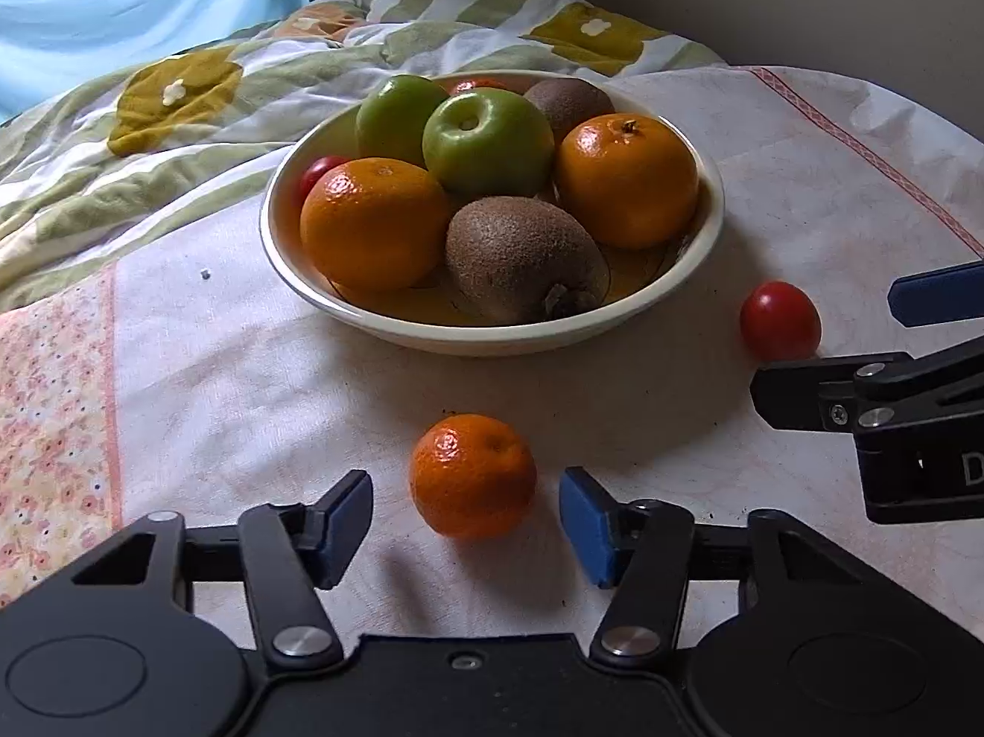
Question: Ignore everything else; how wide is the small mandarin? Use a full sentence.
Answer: A gripper closing on the small mandarin needs an opening of about 34 millimetres.

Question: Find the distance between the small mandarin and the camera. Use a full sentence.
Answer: Measured from the camera, the small mandarin is 137 millimetres away.

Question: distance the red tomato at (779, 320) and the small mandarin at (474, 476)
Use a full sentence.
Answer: Between the red tomato and the small mandarin, the distance is 128 millimetres.

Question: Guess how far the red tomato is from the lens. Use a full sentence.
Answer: From the viewpoint of this photo, the red tomato is 180 millimetres away.

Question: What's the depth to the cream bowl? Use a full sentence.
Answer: The distance from the camera to the cream bowl is 207 millimetres.

